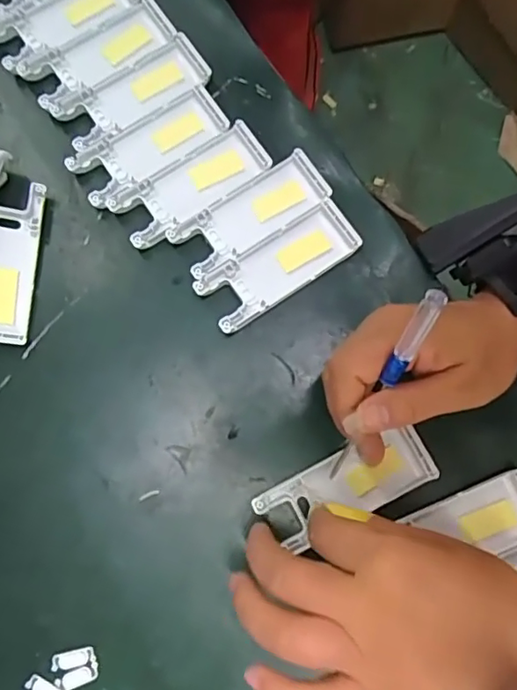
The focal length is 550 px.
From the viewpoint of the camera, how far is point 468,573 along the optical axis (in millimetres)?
240

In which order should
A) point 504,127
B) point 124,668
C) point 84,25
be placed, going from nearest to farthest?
point 124,668 → point 84,25 → point 504,127

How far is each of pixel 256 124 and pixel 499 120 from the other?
3.399 feet

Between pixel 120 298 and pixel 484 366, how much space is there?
8.72 inches

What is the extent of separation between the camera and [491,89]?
3.949 ft

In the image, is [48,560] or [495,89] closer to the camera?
[48,560]

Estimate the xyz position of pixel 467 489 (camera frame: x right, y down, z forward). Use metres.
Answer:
(0.125, 0.086, 0.329)

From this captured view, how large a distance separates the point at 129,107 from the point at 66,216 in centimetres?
8.7

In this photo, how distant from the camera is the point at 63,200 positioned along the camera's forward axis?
14.41 inches

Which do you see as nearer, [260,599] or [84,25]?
[260,599]

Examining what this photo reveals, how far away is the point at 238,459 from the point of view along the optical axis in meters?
0.34

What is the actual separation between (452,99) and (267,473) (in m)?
1.15

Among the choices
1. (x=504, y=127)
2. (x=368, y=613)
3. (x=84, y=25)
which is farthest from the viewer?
(x=504, y=127)

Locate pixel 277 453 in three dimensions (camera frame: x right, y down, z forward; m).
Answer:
(0.012, 0.067, 0.338)

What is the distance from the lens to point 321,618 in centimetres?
24.0

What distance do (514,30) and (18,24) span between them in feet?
3.19

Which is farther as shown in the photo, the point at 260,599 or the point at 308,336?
the point at 308,336

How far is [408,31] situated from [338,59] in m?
0.17

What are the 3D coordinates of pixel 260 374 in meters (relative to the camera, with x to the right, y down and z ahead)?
(0.001, 0.019, 0.347)

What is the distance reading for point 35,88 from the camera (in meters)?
0.38

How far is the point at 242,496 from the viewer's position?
32.9 centimetres

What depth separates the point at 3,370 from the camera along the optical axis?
1.122 feet

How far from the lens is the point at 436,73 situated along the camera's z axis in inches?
47.80
